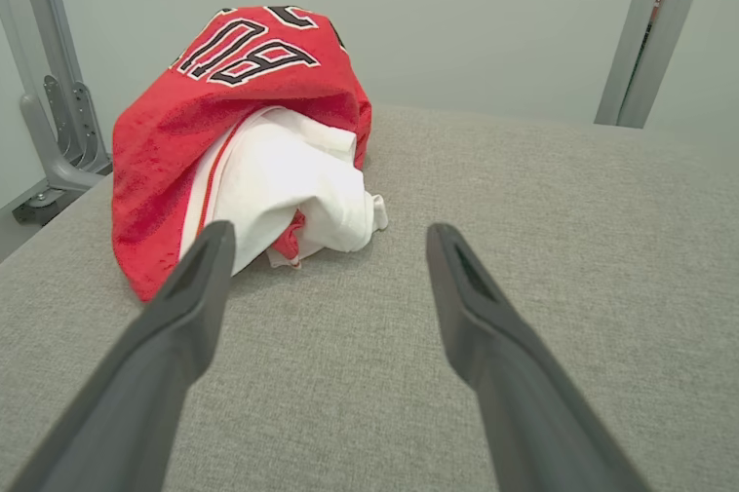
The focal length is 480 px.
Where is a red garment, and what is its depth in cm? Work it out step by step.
Pixel: (265, 57)
Edges: (113, 199), (346, 55)
Span in the image = √((346 − 113)² + (199 − 55)²) = 274 px
True span ≈ 17.8 cm
Distance = focal length × true span / span in the image = 480 × 17.8 / 274 = 31.2 cm
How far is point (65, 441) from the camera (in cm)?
5.8
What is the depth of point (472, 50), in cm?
73.4
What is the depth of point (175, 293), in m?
0.085
